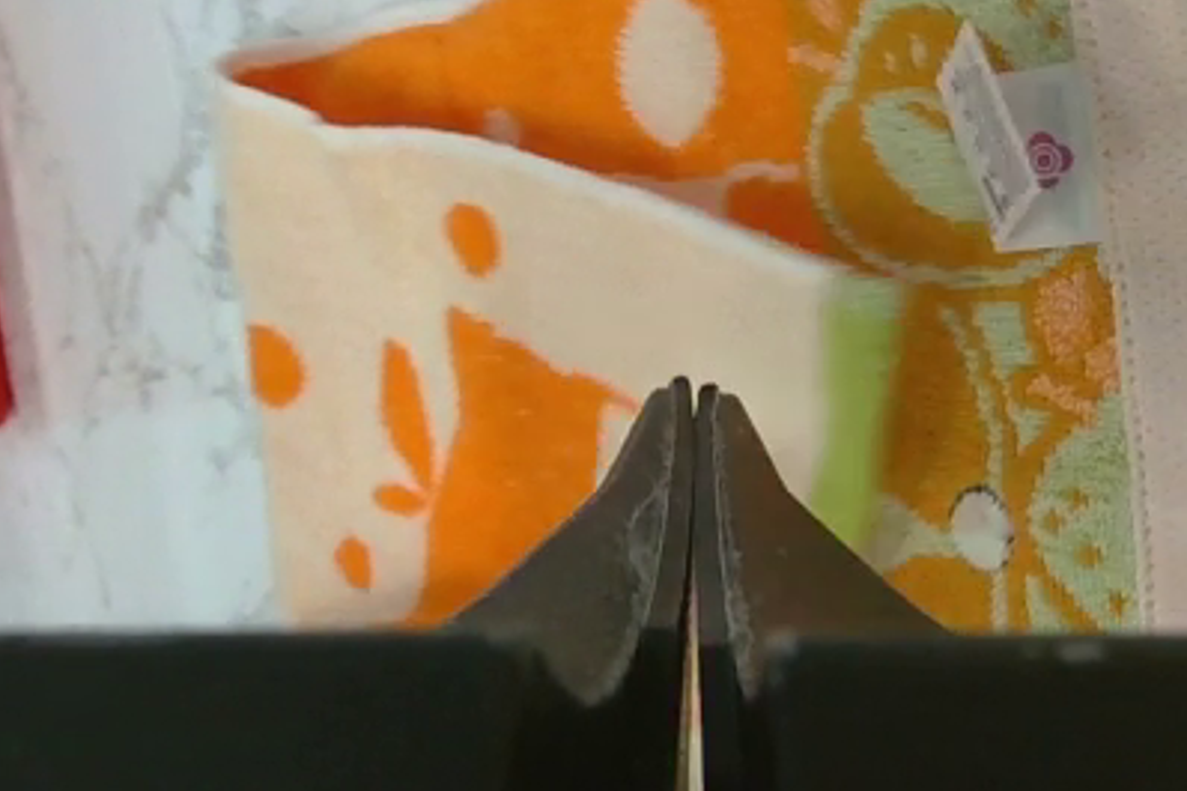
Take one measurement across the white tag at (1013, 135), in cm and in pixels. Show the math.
Real span ≈ 2.2 cm
Opposite edges: (958, 141), (1088, 129)
Span in pixels = √((1088 - 958)² + (141 - 129)²) = 131 px
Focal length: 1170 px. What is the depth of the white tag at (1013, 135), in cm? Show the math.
Distance = focal length · real span / span in pixels = 1170 · 2.2 / 131 = 19.6 cm
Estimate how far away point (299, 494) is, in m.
0.342
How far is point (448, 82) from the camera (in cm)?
28.3
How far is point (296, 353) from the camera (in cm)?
32.8
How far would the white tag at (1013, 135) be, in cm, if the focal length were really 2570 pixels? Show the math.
Distance = focal length · real span / span in pixels = 2570 · 2.2 / 131 = 43.2 cm
